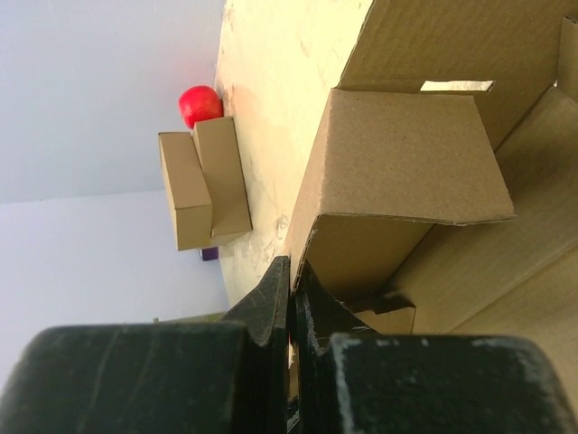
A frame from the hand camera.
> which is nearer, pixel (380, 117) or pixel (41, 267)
pixel (380, 117)
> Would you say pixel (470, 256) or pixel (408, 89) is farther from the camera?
pixel (470, 256)
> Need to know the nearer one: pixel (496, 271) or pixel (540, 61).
pixel (540, 61)
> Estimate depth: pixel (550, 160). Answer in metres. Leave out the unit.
0.13
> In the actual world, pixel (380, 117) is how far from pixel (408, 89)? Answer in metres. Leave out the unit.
0.02
